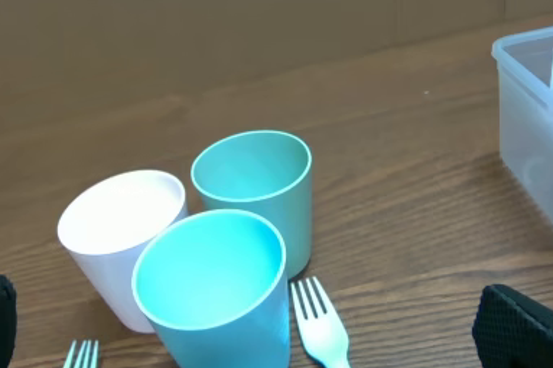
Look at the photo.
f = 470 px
In the left-right direction, the cup @ 119,214 is displaced from the claw by 8 centimeters left.
Depth-wise, along the approach, the cup @ 119,214 lies in front of the fingers by 18 centimeters.
